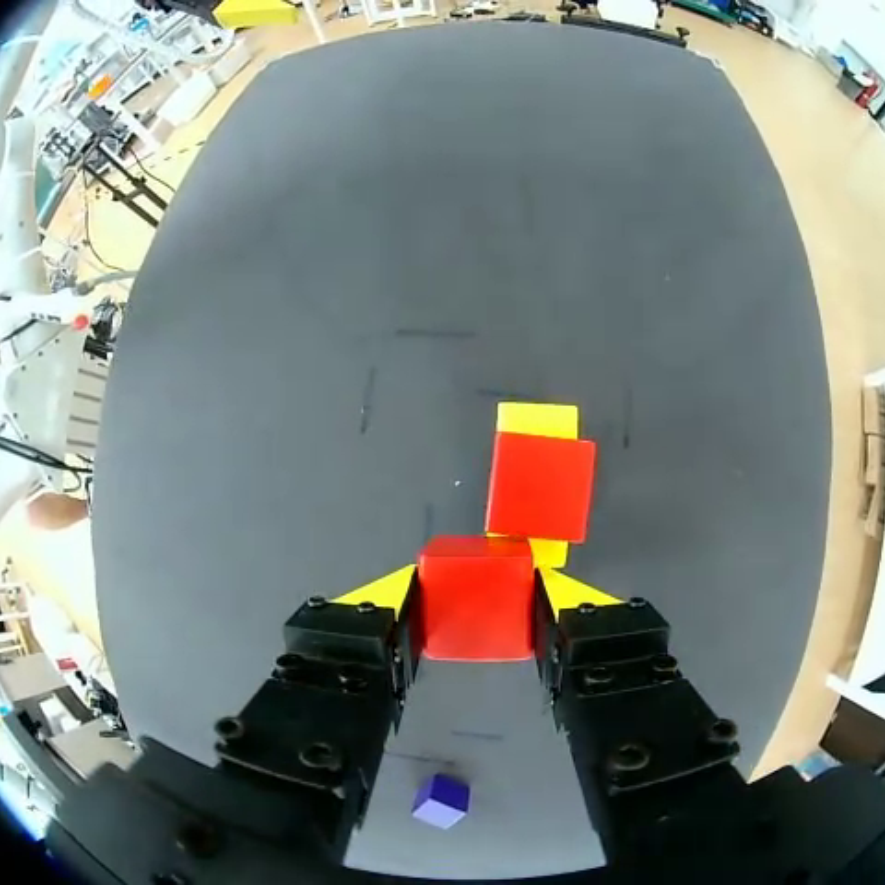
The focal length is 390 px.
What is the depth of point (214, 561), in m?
0.231
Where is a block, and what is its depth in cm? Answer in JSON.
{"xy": [542, 474], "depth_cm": 11.2}
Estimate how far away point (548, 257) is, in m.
0.247
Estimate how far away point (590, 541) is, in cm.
22.2
